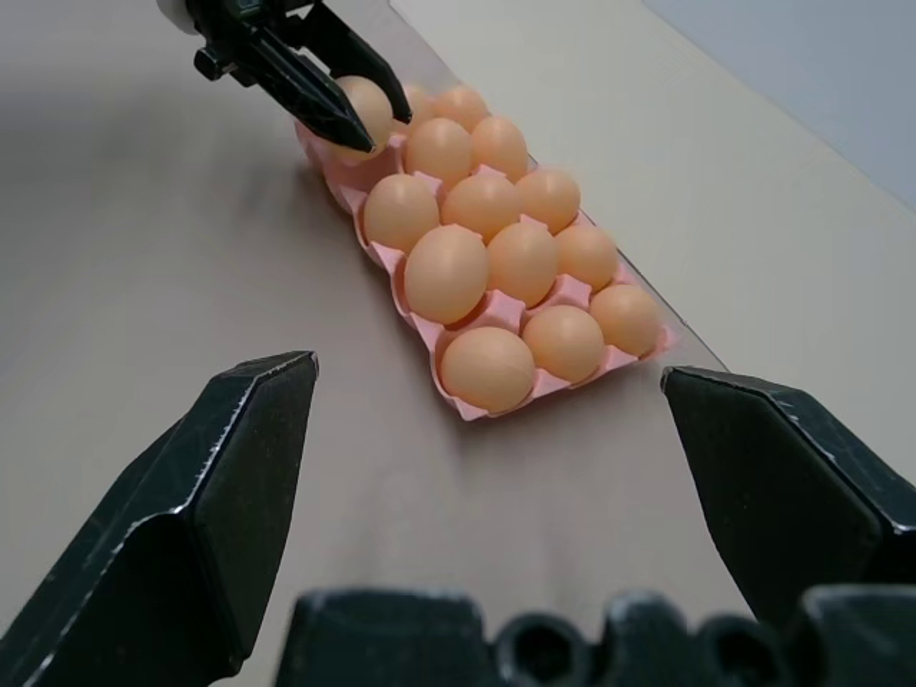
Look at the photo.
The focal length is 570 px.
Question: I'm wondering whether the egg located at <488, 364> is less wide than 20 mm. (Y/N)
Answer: N

